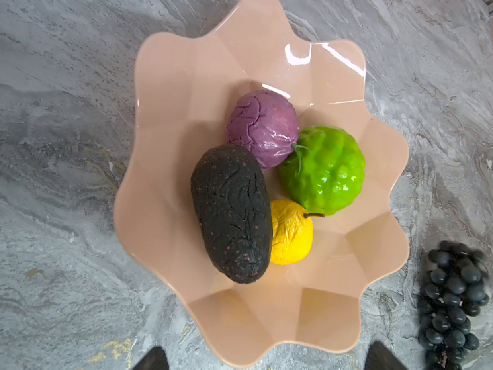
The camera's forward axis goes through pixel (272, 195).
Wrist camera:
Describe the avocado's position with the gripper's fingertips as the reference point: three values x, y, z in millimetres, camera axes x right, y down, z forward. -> (-22, -56, 78)
